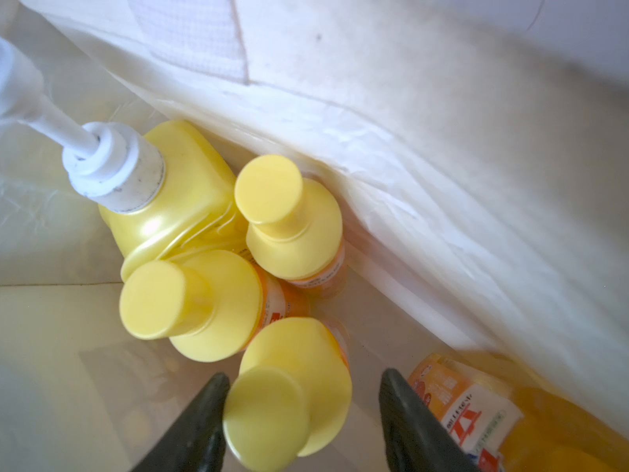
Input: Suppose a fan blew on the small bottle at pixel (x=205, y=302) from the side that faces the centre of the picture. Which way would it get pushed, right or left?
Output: left
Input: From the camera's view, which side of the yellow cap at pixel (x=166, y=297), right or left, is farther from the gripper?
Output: left
